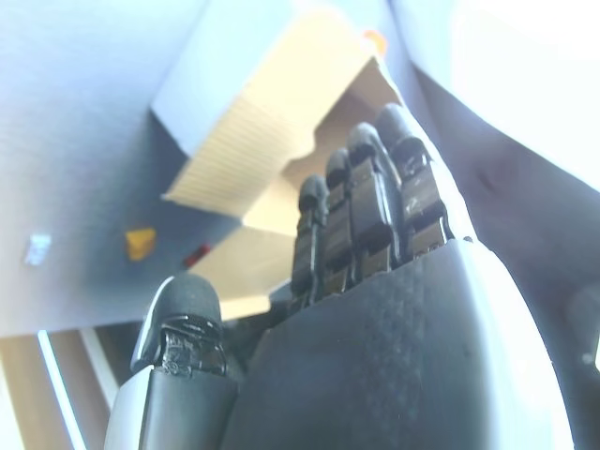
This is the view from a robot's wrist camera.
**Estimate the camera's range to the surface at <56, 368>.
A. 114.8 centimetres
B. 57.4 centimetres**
B

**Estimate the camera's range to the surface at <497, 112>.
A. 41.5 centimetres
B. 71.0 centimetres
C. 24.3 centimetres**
A

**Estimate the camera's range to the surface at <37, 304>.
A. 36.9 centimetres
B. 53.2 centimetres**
A

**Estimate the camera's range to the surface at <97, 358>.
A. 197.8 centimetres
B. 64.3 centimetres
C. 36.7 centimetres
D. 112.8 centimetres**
B

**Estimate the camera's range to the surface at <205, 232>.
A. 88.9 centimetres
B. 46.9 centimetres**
B

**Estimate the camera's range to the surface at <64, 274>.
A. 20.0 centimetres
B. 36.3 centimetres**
B

